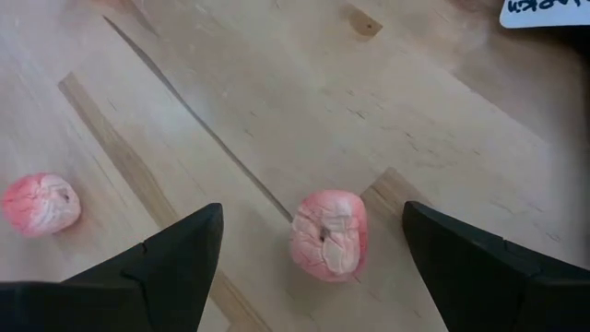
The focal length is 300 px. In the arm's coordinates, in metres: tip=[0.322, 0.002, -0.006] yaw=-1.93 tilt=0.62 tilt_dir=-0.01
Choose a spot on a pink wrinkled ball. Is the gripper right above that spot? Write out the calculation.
Pink wrinkled ball: at (328, 226)
Going straight down, the gripper lands at: (322, 216)
Error right in the image: about 0.003 m
Error up in the image: about -0.004 m
Image right, in the arm's axes = (cos(yaw), sin(yaw)) = (cos(-1.93), sin(-1.93)) = (-0.352, -0.936)
Image up, in the arm's axes = (-sin(yaw), cos(yaw)) = (0.936, -0.352)
Move = error right * image right + error up * image up = 0.003 * (-0.352, -0.936) + (-0.004) * (0.936, -0.352) = (-0.005, -0.001) m
New position = tip + move = (0.322, 0.002) + (-0.005, -0.001) = (0.317, 0.001) m
Length of the move = sqrt((-0.005)^2 + (-0.001)^2) = 0.005 m
Lined up (within 0.02 m)? 0.005 < 0.02, so yes
